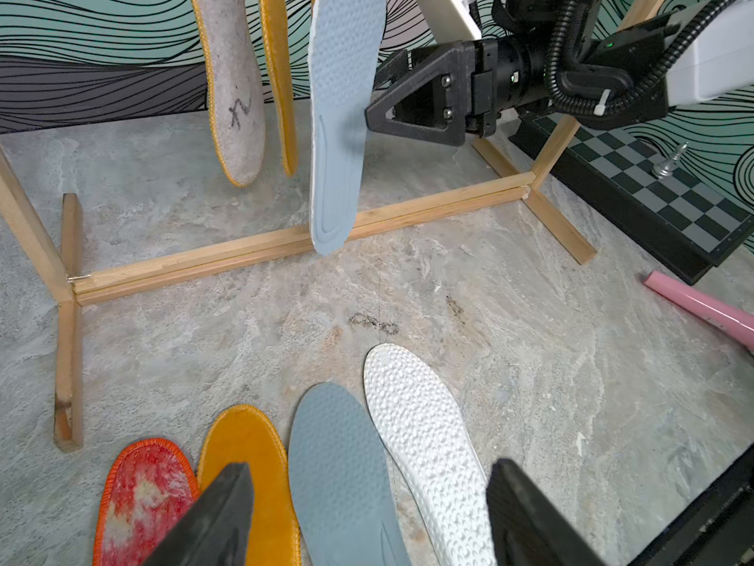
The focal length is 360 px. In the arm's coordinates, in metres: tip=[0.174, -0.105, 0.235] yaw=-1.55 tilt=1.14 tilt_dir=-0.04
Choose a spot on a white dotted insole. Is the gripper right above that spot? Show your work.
White dotted insole: pixel (411, 404)
Spot straight below the gripper: (328, 539)
Offset right in the picture ≈ 0.073 m
Offset up in the picture ≈ 0.100 m
Picture right, in the arm's axes = (cos(yaw), sin(yaw)) = (cos(-1.55), sin(-1.55)) = (0.021, -1.000)
Picture up, in the arm's axes = (-sin(yaw), cos(yaw)) = (1.000, 0.021)
Move = offset right × picture right + offset up × picture up = 0.073 × (0.021, -1.000) + 0.100 × (1.000, 0.021) = (0.102, -0.071) m
New position = tip + move = (0.174, -0.105) + (0.102, -0.071) = (0.276, -0.176) m
Distance to move = √(0.102² + (-0.071)²) = 0.124 m
Lined up (within 0.02 m)? 0.124 ≥ 0.02, so no
